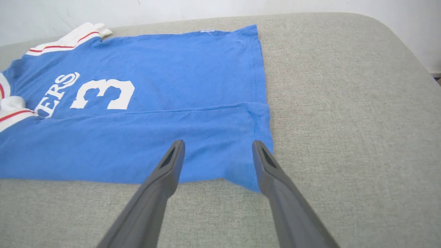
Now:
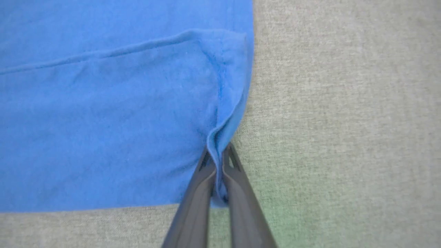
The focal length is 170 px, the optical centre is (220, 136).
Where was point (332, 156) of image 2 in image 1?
[313, 172]
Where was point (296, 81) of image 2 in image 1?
[289, 129]
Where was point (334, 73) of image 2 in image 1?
[312, 125]
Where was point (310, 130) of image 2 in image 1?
[298, 156]
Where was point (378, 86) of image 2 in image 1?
[343, 134]
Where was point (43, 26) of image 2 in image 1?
[156, 95]
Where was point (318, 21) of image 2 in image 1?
[302, 98]
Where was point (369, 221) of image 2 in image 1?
[343, 219]
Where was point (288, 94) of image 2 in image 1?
[284, 135]
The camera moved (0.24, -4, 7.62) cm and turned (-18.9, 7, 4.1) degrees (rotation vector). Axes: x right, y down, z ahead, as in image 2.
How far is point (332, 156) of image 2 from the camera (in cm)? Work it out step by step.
In image 1: (313, 172)
Lens distortion: small
Without the rotation = (313, 172) rotated by (18.9, -7, -4.1) degrees = (287, 109)
Shift in y = 109 - 156 = -47 px
Pixels from centre = 109 - 136 = -27 px
Depth = (focal length × move down - pixels from centre × move ahead) / shift = (170 × (-4) - (-27) × 7.62) / (-47) = (-680 - (-205.74)) / (-47) = -474.26 / (-47) = 10.1 cm
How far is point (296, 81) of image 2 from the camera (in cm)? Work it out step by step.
In image 1: (289, 129)
Lens distortion: small
Without the rotation = (289, 129) rotated by (18.9, -7, -4.1) degrees = (267, 67)
Shift in x = 267 - 296 = -29 px
Pixels from centre = 267 - 220 = 47 px
Depth = (focal length × move right - pixels from centre × move ahead) / shift = (170 × 0.24 - 47 × 7.62) / (-29) = (40.8 - 358.14) / (-29) = -317.34 / (-29) = 10.9 cm
